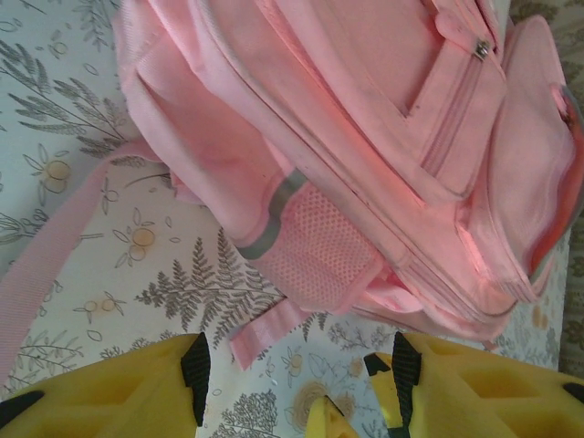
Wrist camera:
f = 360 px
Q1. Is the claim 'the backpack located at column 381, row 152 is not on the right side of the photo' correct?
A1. No

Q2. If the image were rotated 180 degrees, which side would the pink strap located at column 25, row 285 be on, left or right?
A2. Right

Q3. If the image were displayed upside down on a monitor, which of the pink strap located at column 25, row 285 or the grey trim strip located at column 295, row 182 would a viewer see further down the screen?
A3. The grey trim strip

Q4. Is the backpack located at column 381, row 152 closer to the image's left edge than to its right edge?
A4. No

